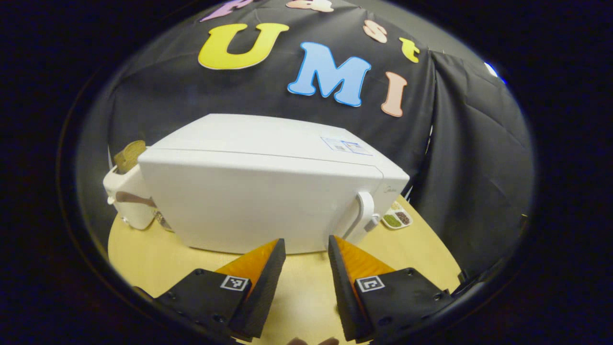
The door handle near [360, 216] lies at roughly 21cm from the camera.
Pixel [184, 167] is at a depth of 14cm.
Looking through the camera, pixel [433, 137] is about 75cm away.
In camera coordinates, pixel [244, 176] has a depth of 16cm.
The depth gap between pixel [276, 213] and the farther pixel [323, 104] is 41cm.
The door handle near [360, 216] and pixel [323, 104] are 60cm apart.
